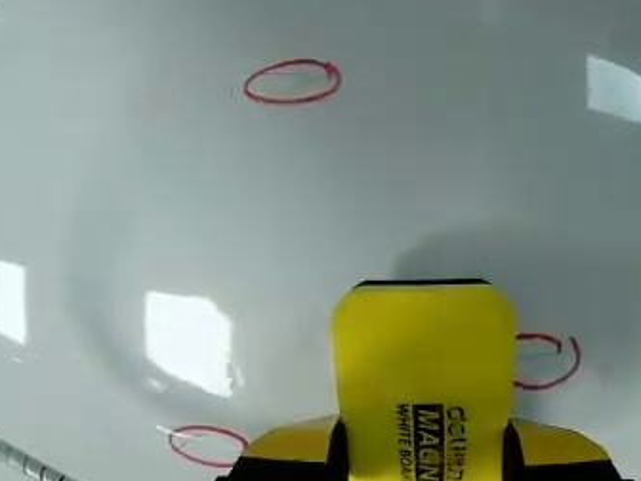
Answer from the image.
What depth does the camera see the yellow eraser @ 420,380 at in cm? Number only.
9.1
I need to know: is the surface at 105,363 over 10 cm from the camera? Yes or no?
Yes.
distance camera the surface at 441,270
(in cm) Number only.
15.0
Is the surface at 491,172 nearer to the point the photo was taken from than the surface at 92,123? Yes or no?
Yes.
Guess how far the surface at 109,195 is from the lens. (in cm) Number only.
17.7
